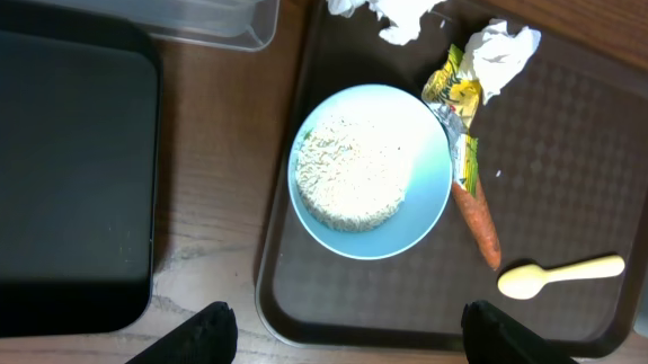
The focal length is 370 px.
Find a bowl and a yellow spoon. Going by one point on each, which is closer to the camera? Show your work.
Bowl: pixel (380, 100), depth ≈ 25.9 cm
Yellow spoon: pixel (522, 281), depth ≈ 34.8 cm
Depths: 25.9 < 34.8
Closer to the camera: bowl
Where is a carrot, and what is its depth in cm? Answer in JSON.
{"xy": [487, 239], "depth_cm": 31.8}
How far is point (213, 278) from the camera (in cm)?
27.4
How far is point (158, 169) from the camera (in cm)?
25.4
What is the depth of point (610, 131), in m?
0.370
